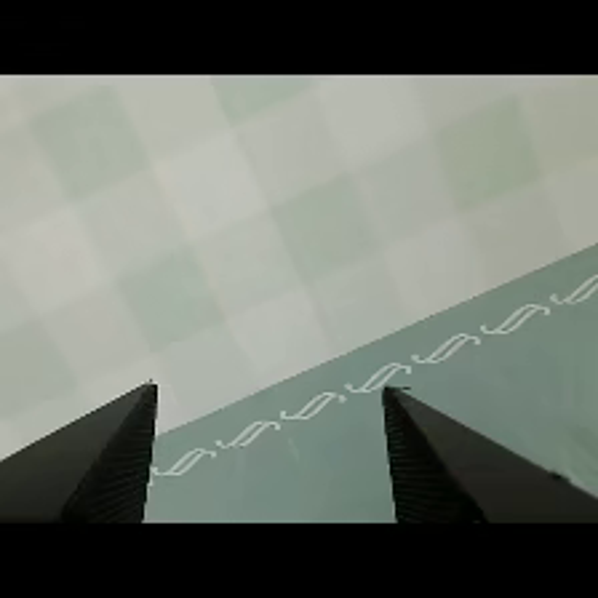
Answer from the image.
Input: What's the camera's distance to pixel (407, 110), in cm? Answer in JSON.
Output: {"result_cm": 27.6}
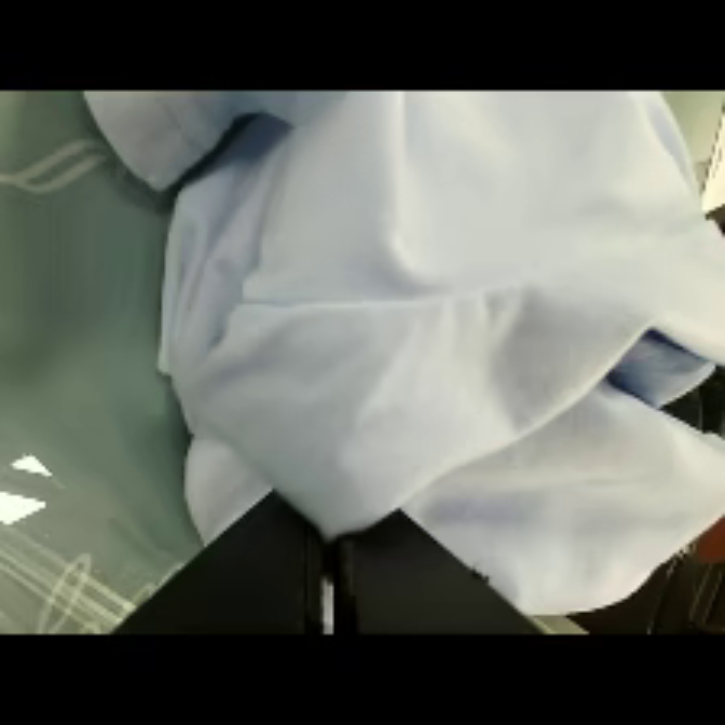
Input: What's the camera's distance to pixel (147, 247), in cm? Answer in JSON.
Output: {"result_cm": 17.6}
